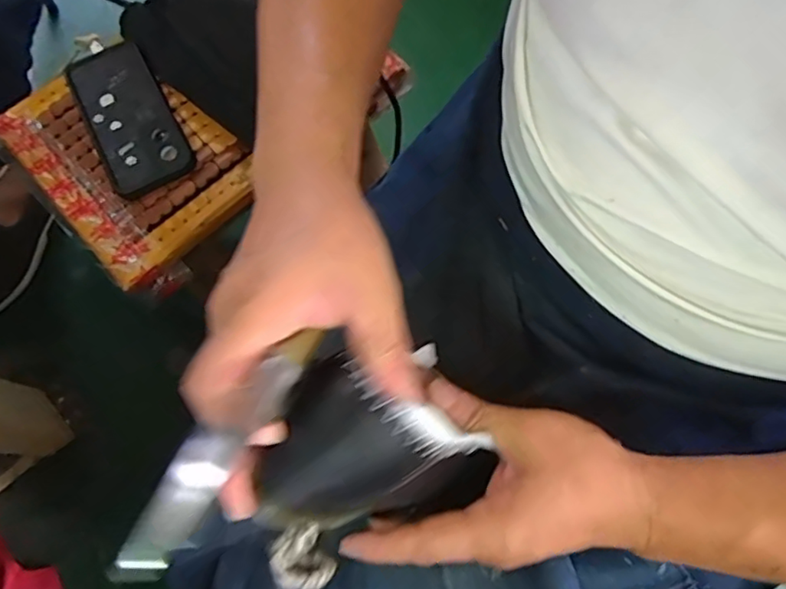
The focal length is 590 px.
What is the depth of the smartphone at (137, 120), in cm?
57.8
